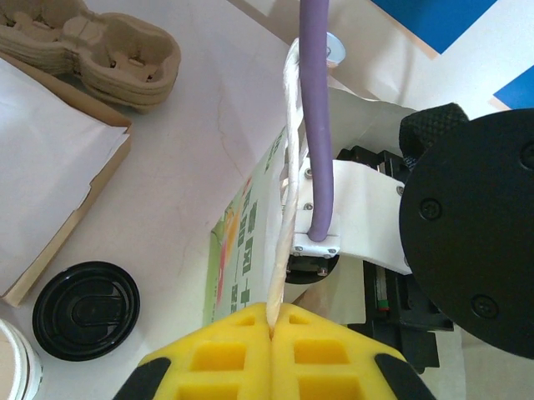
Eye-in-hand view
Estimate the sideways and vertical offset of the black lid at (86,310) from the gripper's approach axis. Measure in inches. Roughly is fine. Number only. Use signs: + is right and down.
-7, 6

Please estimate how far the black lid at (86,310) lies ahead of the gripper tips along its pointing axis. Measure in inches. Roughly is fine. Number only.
7

